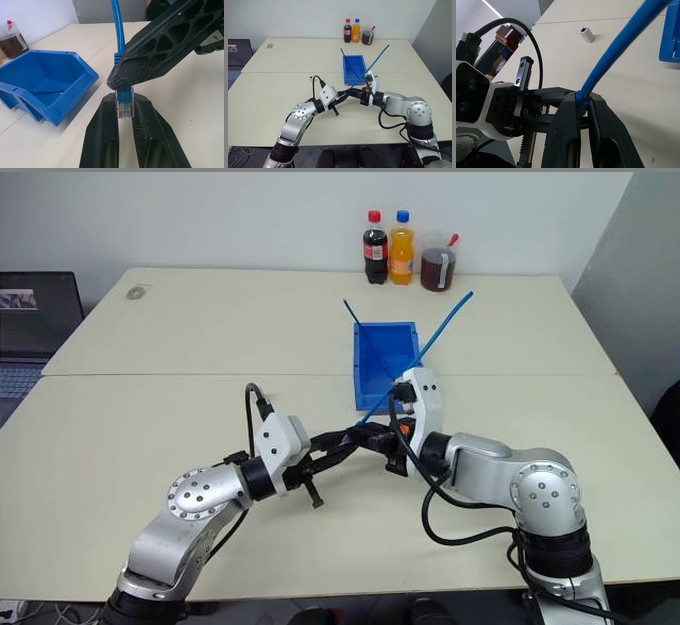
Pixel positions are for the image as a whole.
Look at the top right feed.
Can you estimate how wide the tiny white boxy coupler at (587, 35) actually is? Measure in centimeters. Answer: Around 2.2 centimeters.
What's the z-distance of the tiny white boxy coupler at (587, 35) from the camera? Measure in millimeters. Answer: Around 310 millimeters.
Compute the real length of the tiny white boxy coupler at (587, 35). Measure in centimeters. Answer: Around 4.0 centimeters.
